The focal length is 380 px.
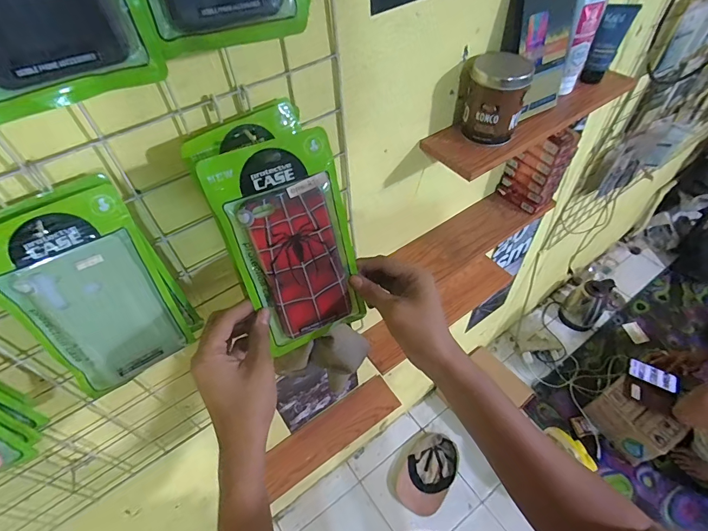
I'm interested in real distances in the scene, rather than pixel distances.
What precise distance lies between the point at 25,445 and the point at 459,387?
0.412 meters

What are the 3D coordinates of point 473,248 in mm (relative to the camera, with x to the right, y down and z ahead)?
(215, -29, 689)

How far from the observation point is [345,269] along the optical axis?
399 millimetres

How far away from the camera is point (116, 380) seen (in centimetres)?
39.7

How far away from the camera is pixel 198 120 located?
348 millimetres

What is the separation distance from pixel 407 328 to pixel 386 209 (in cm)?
27.2

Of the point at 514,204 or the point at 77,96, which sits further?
the point at 514,204

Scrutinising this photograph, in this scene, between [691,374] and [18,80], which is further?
[691,374]

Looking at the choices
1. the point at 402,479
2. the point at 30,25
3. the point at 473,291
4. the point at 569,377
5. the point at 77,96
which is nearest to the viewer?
the point at 30,25

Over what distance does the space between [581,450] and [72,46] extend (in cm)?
142.5

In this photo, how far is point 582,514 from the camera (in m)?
0.338

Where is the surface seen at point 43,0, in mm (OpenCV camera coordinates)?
(-163, -139, 201)

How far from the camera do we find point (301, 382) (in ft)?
2.659

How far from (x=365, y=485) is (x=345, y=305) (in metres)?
1.180

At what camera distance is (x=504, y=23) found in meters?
0.501

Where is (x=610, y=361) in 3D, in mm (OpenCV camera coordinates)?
(1061, 396, 1592)

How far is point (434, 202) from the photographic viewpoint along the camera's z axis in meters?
0.678

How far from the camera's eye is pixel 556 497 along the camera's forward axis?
345mm

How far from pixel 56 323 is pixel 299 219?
22.7cm

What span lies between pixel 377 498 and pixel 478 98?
1305mm

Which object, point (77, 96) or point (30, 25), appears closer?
point (30, 25)

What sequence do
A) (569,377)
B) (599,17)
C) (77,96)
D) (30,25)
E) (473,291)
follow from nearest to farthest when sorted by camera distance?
(30,25), (77,96), (599,17), (473,291), (569,377)

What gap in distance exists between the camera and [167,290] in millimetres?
390
